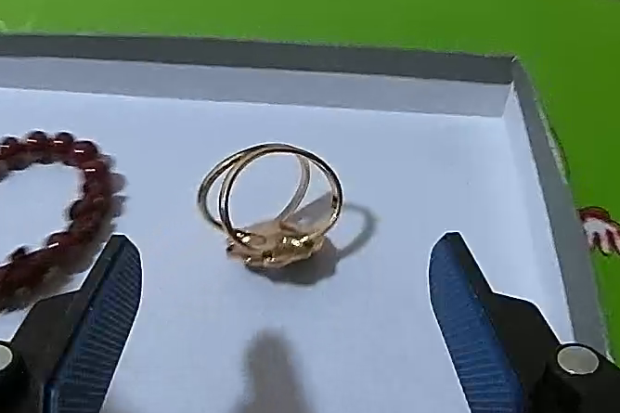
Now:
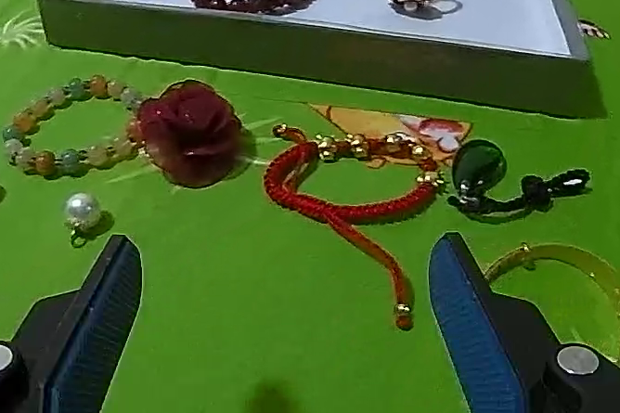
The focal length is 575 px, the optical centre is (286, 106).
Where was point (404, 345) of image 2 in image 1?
out of view
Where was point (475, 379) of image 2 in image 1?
on the gripper
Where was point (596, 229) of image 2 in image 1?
out of view
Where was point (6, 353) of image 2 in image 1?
on the gripper
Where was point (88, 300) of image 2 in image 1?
on the gripper
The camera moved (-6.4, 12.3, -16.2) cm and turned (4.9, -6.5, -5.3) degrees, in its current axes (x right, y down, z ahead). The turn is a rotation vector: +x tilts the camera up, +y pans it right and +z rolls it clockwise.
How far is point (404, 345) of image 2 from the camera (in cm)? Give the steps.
Same point in image 1: out of view, so can't triangulate
Depth by eye ≈ 16.3 cm
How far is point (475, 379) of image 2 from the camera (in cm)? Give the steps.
Same point in image 1: it moves with the camera, so can't triangulate
Depth by eye ≈ 8.5 cm
